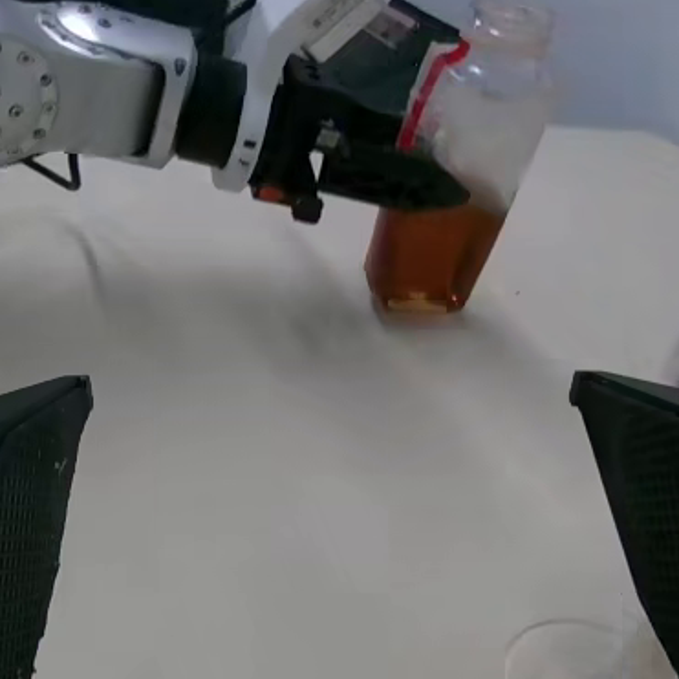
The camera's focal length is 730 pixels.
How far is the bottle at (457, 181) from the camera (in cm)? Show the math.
Real span ≈ 16.8 cm
Endpoints: (404, 310), (529, 8)
Span in the image = √((529 − 404)² + (310 − 8)²) = 327 px
Depth = focal length × real span / span in the image = 730 × 16.8 / 327 = 37.5 cm
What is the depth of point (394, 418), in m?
0.34
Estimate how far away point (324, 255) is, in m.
0.46
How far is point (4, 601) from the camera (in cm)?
7.1
